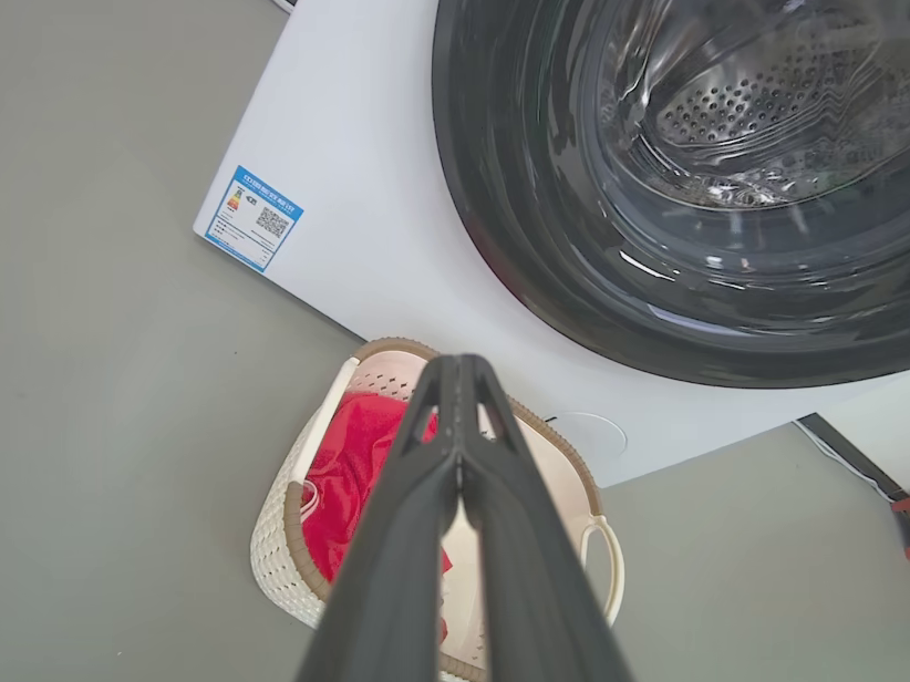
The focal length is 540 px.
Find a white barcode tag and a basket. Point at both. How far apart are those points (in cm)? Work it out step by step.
White barcode tag: pixel (258, 216), depth ≈ 53.0 cm
Basket: pixel (381, 371), depth ≈ 50.0 cm
Difference in the image plane ≈ 19.4 cm
Depth difference = 53.0 − 50.0 = 3.0 cm
Total distance = √(difference in the image plane² + depth difference²) = √(19.4² + 3.0²) = 19.6 cm
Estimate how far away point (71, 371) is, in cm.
44.4
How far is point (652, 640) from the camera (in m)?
0.66
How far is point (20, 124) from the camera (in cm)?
52.6
